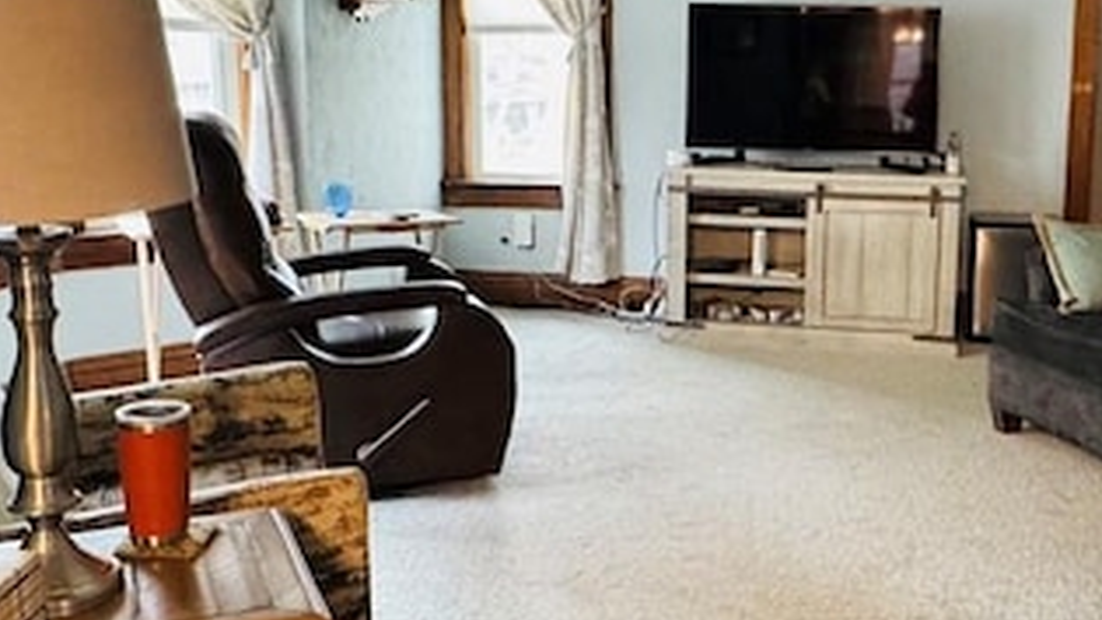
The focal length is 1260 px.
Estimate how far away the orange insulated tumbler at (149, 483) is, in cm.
159.4
